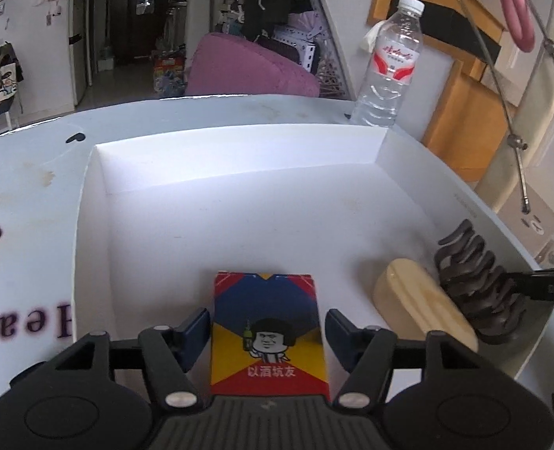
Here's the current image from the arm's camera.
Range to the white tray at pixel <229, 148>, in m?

0.244 m

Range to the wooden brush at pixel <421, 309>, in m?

0.160 m

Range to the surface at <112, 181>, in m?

0.209 m

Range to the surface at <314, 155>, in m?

0.291 m

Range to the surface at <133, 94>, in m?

2.266 m

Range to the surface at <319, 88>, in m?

0.638 m

